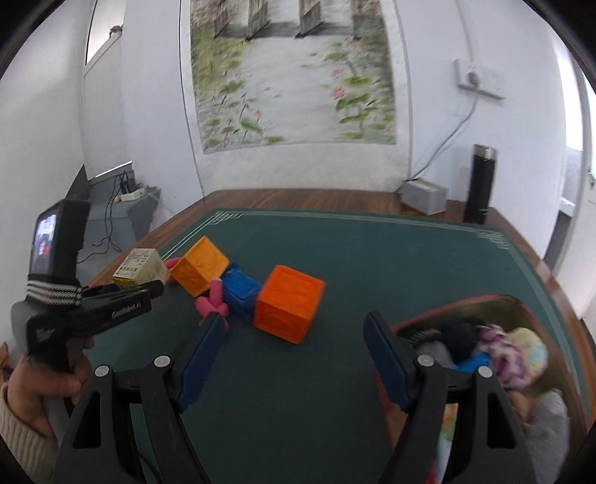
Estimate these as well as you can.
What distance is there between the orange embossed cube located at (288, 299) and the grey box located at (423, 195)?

0.447 m

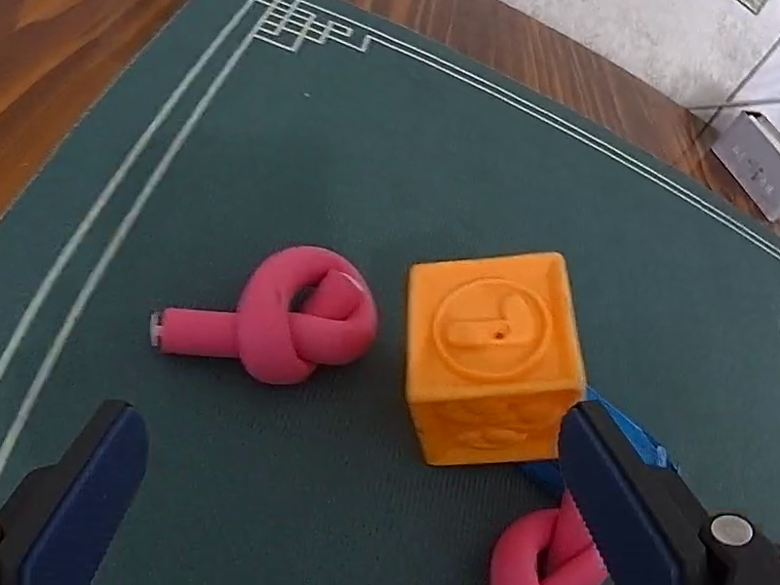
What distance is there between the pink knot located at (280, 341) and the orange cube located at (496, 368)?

0.068 m

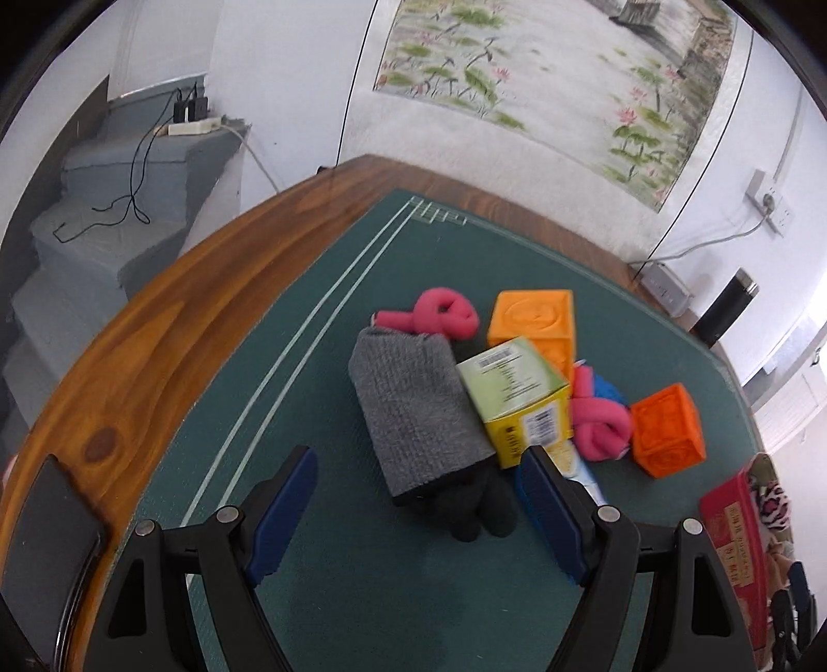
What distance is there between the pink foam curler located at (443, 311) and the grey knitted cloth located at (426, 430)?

0.116 m

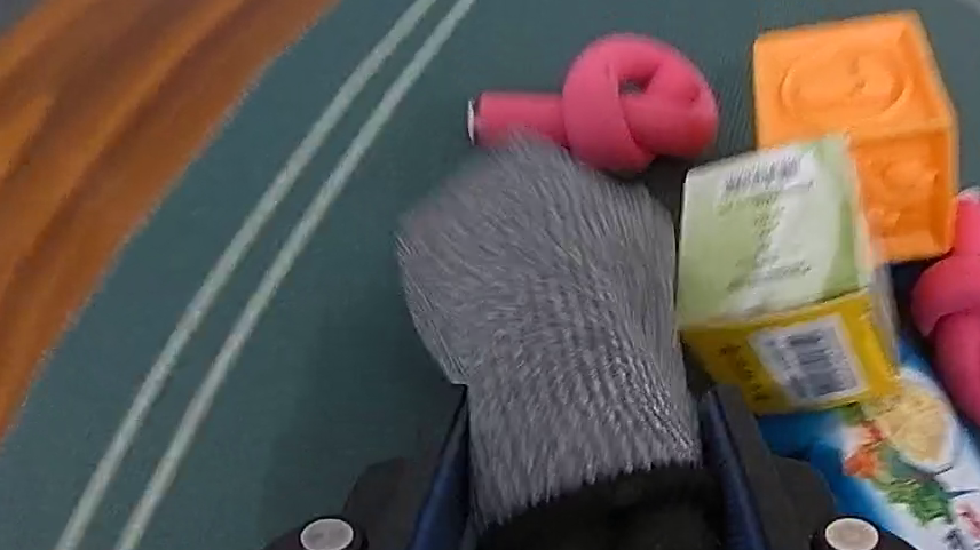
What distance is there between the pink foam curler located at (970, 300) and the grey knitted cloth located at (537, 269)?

0.132 m

